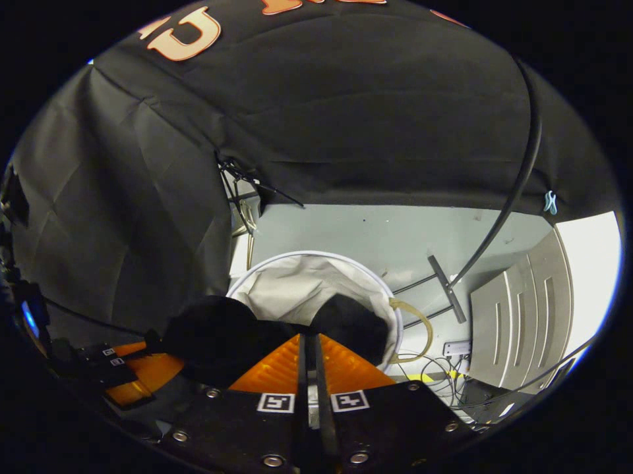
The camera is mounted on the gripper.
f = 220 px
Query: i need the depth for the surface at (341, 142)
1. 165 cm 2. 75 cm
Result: 2.
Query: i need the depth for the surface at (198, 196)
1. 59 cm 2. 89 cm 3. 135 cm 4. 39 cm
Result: 2.
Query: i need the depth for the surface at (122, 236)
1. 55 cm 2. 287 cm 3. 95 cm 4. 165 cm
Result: 1.
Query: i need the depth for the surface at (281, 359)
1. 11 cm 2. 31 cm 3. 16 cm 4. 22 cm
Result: 1.
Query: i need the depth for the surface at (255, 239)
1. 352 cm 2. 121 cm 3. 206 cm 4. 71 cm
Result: 2.
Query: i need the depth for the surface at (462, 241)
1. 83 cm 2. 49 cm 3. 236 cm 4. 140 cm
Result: 1.
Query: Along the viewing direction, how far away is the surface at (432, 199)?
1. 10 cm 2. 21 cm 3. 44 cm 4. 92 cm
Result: 4.
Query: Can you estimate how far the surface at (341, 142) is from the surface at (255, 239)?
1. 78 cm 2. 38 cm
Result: 1.
